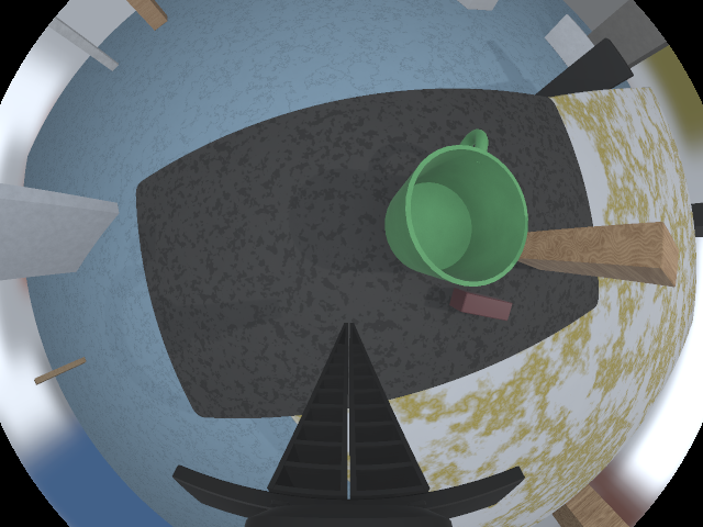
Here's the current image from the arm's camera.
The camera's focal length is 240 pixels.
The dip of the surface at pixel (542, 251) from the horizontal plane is 90 deg.
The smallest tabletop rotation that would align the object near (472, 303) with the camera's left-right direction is 13 deg.
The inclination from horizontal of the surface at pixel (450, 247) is 0 deg.
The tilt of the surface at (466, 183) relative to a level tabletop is 90 deg.
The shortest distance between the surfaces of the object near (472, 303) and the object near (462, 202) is 1.9 cm.
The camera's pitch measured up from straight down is 3 deg.
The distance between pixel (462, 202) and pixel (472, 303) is 9.6 cm.
